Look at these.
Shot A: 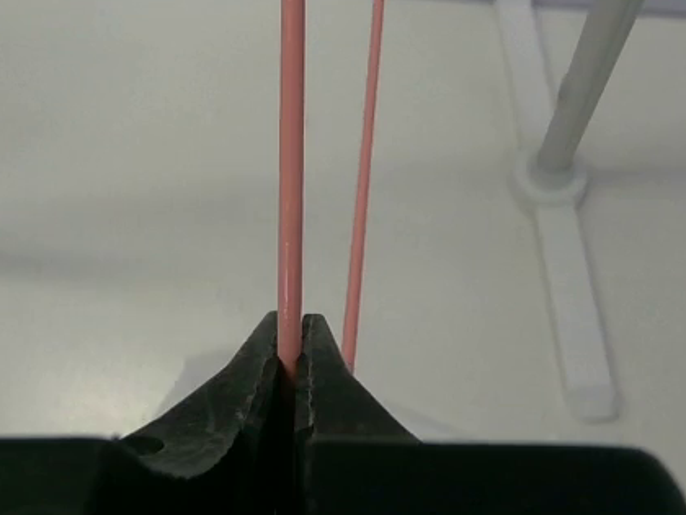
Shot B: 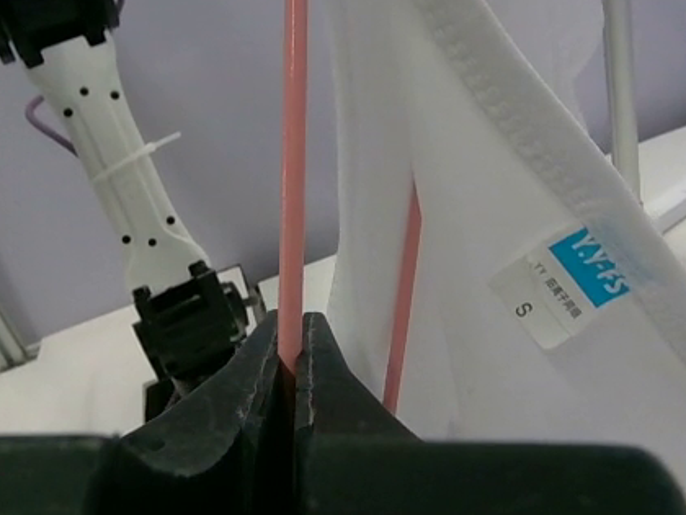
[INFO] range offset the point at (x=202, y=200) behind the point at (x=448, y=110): 63 centimetres.
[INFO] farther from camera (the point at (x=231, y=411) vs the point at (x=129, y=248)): The point at (x=129, y=248).
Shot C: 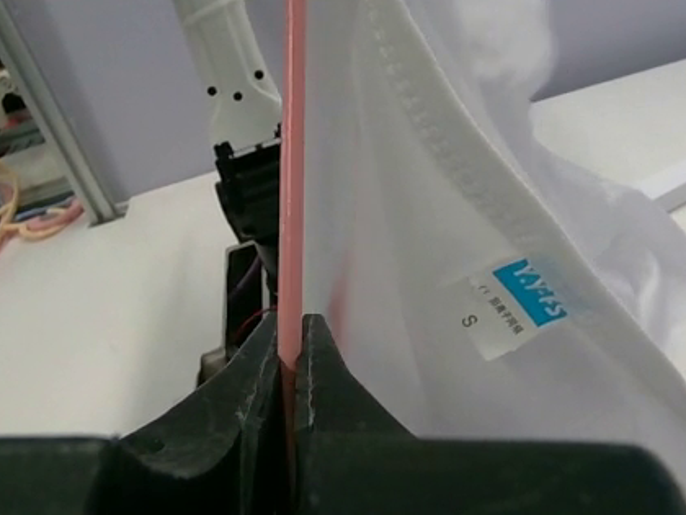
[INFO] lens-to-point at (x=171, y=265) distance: 66 centimetres.
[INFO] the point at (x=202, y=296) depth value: 60 centimetres.
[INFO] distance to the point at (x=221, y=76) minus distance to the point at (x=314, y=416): 36 centimetres.
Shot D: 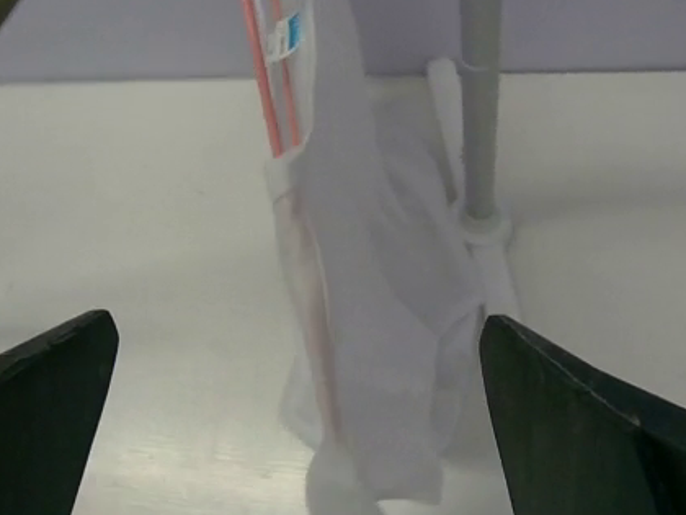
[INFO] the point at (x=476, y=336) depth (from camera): 57 centimetres.
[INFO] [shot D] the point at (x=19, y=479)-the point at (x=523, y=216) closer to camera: The point at (x=19, y=479).
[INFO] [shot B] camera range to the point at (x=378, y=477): 3 centimetres.
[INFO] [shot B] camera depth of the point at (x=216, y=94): 74 centimetres.
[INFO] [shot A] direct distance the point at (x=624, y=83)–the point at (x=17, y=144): 55 centimetres.
